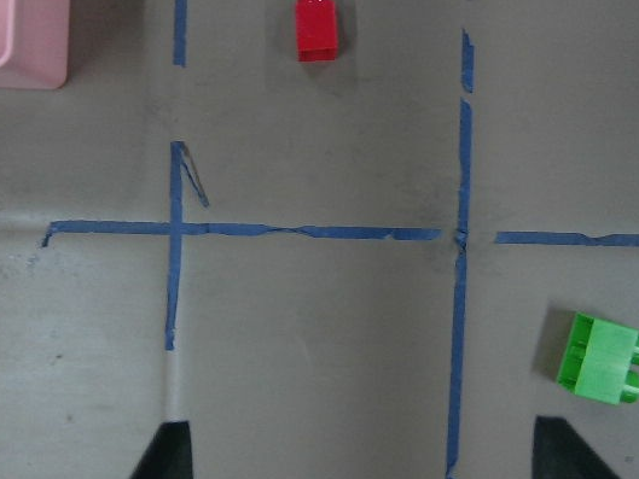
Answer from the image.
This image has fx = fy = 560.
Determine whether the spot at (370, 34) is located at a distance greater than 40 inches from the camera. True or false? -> False.
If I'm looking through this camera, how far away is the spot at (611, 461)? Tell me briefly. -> The spot at (611, 461) is at a depth of 18.8 inches.
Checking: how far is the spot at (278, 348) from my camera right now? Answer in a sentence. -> From the viewpoint of this photo, the spot at (278, 348) is 18.6 inches away.
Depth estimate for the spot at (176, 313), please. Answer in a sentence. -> The camera is separated from the spot at (176, 313) by 18.5 inches.
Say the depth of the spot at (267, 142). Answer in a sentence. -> From where the picture was taken, the spot at (267, 142) is about 18.3 inches away.
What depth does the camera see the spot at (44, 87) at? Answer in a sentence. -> By my estimate, the spot at (44, 87) is 17.6 inches from the camera.
